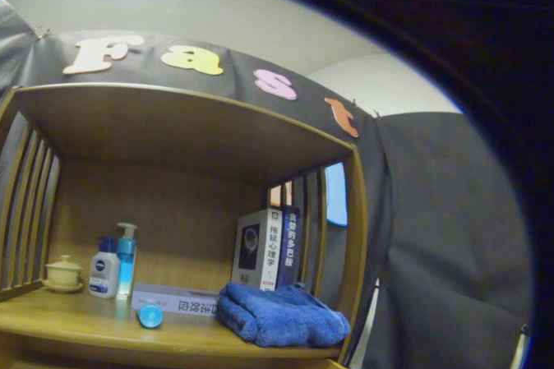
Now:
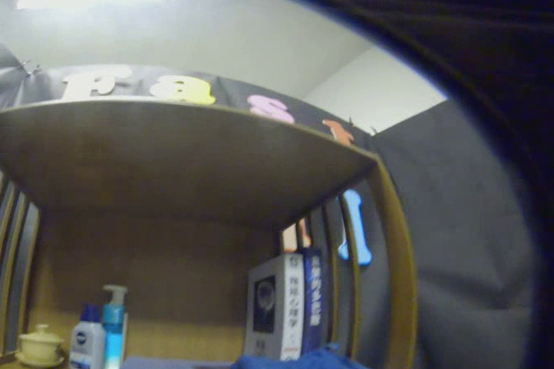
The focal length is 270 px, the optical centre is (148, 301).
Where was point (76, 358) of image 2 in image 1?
[94, 282]
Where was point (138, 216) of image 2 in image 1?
[148, 166]
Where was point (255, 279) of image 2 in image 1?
[243, 225]
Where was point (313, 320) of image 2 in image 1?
[287, 262]
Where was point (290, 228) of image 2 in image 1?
[277, 188]
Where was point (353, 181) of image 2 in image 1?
[331, 161]
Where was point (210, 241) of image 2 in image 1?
[208, 191]
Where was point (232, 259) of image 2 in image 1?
[225, 208]
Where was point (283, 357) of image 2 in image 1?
[262, 287]
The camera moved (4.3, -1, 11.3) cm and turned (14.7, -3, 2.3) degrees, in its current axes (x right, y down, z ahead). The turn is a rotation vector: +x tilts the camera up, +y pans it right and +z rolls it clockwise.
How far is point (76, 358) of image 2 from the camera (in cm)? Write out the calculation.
Match in image 1: (94, 282)
Lens distortion: too large to triangulate
Depth ≈ 44.1 cm
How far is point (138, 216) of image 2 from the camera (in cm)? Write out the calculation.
Match in image 1: (148, 166)
Lens distortion: too large to triangulate
Depth ≈ 56.8 cm
